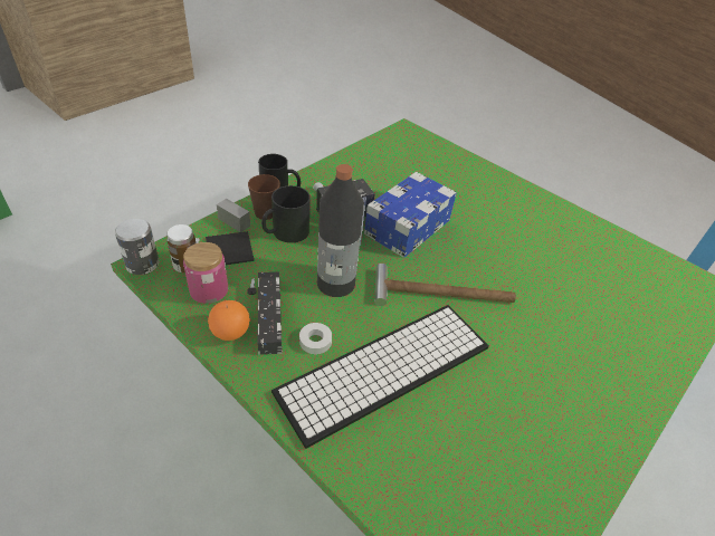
Identify the one closer to the camera: the mug at pixel column 289, row 219 or the spot at pixel column 455, row 357.

The spot at pixel column 455, row 357

which is nearer, the cup at pixel column 263, row 198 or the can at pixel column 136, row 246

The can

Of the spot at pixel column 404, row 246 and the spot at pixel column 525, row 366, which is a longer way from the camera?

The spot at pixel column 404, row 246

How much distance separates the camera from the spot at pixel column 656, row 488?

161.0 cm

